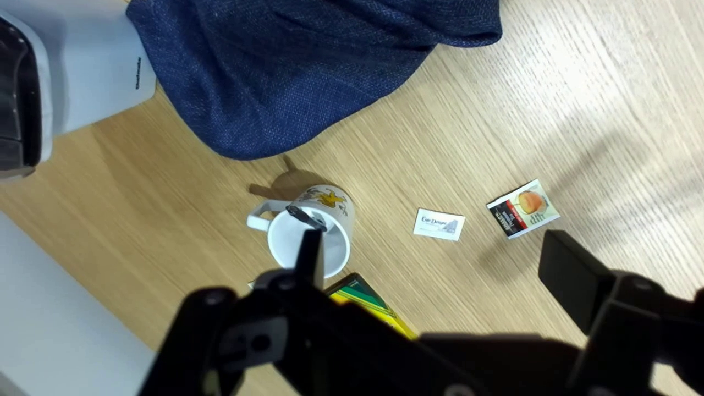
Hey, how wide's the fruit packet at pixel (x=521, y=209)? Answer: 2.4 inches
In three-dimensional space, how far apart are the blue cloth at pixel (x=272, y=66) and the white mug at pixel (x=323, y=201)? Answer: 6.1 inches
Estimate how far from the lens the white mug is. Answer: 17.9 inches
